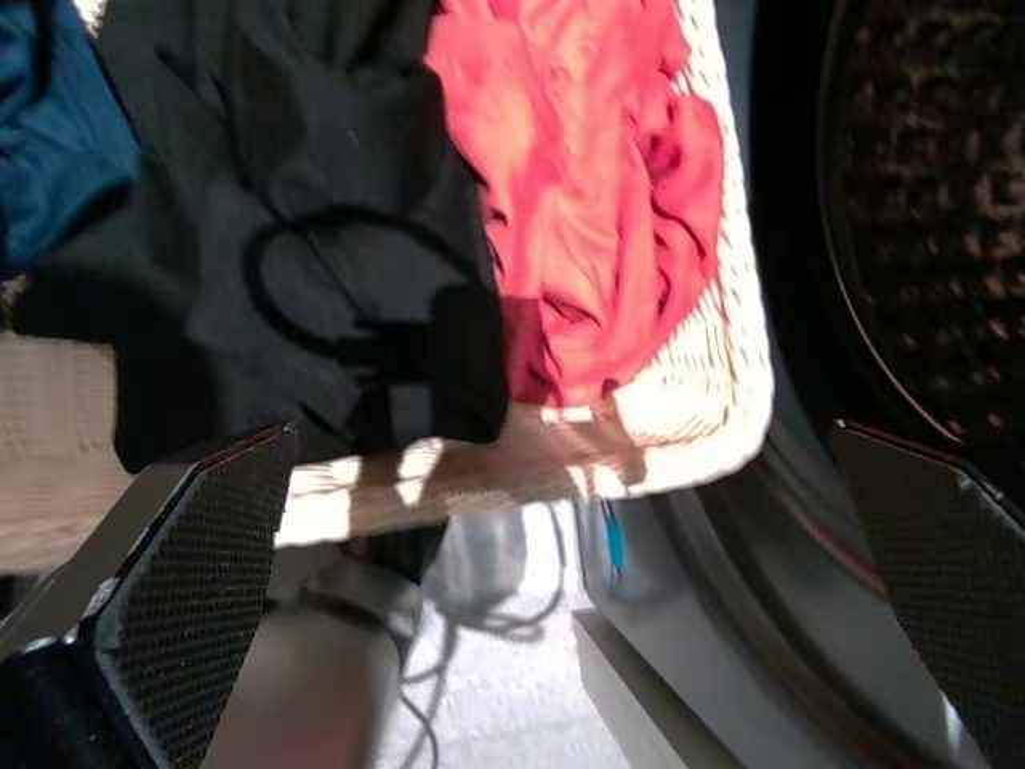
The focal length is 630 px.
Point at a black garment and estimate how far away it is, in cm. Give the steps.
Location: (293, 268)
Endpoints: (76, 236), (480, 218)
Span in the image = sqrt((480 - 76)^2 + (236 - 218)^2) = 404 px
Actual span: about 15.7 cm
Distance = focal length * actual span / span in the image = 630 * 15.7 / 404 = 24.5 cm
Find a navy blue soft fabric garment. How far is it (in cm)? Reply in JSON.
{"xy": [69, 152], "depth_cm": 25.3}
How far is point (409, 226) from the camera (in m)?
0.247
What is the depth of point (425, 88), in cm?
24.5
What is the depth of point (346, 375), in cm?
24.6
